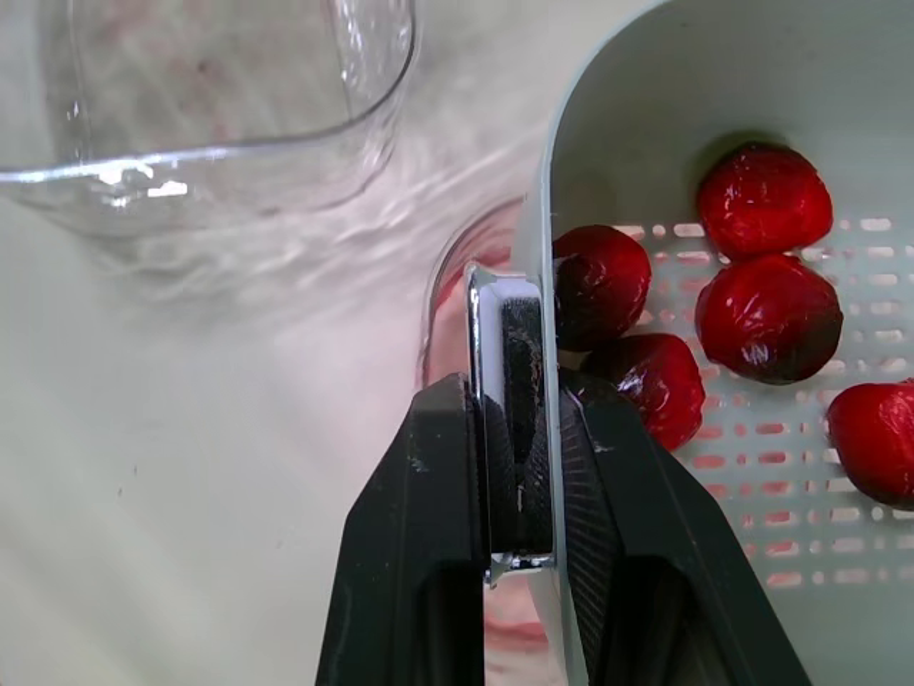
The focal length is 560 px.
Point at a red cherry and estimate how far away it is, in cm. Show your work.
Location: (769, 317)
Edges: (751, 261), (786, 383)
Size in the image = sqrt((786 - 751)^2 + (383 - 261)^2) = 127 px
Physical size ≈ 3.0 cm
Depth = focal length * physical size / size in the image = 560 * 3.0 / 127 = 13.2 cm
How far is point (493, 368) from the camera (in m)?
0.08
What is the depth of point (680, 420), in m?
0.13
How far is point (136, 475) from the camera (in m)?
0.21
